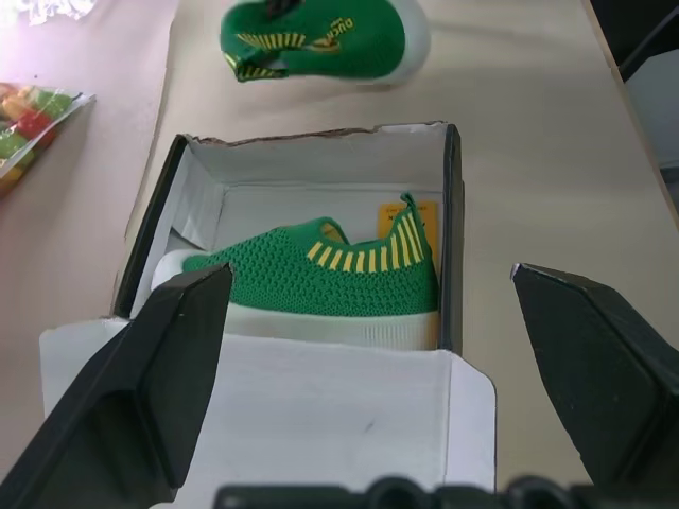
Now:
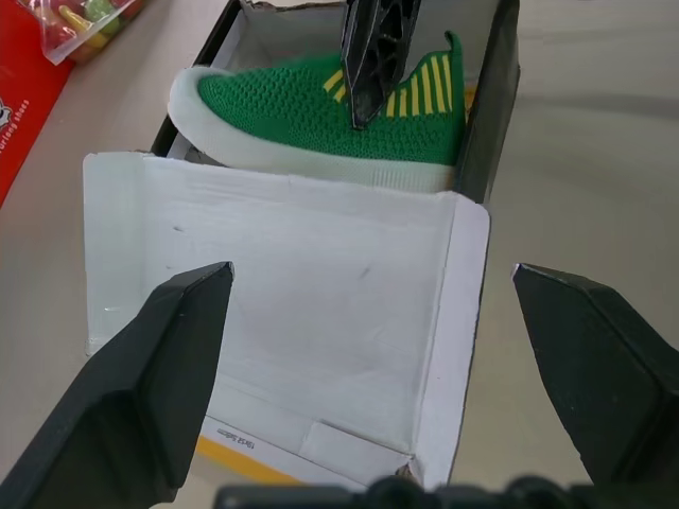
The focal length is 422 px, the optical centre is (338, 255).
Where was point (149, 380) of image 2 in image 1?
on the gripper
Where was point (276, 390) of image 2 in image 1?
out of view
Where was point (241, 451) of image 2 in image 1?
out of view
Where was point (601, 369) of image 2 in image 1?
on the gripper
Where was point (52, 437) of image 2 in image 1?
on the gripper
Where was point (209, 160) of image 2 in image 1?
hidden
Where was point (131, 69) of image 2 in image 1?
[56, 200]
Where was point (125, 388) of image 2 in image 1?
on the gripper
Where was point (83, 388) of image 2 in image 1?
on the gripper
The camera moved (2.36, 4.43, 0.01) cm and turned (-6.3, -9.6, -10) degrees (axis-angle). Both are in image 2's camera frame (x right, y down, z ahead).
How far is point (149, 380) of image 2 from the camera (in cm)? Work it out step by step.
In image 1: it moves with the camera, so can't triangulate
Depth by eye ≈ 6.1 cm
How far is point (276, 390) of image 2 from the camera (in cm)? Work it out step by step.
In image 1: out of view, so can't triangulate
Depth by eye ≈ 21.8 cm
